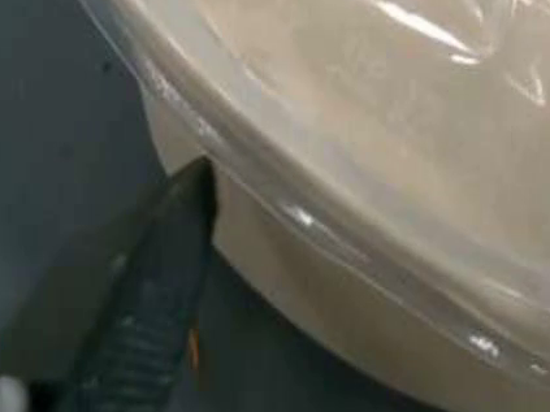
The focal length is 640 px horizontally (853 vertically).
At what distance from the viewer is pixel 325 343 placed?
0.540ft

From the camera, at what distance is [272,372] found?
164 mm

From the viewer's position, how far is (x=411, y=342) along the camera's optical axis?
0.142 m

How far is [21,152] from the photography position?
18.1cm

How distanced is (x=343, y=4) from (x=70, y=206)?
8.9 cm

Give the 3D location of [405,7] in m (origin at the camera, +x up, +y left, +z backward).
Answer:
(0.048, -0.042, -0.198)

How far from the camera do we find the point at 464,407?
160 millimetres

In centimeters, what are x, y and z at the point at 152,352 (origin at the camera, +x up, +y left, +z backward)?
(-1.7, 1.8, -10.3)

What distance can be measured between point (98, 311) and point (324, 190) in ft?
0.118

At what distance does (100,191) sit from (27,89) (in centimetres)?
3.6

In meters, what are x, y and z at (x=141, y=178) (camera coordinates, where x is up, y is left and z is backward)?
(0.006, 0.037, -0.188)

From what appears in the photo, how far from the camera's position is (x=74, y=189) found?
0.179m

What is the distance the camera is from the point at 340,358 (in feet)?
0.565

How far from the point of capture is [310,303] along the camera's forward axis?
6.07 inches

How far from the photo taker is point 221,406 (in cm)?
15.6

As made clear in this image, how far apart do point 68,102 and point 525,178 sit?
0.458 ft
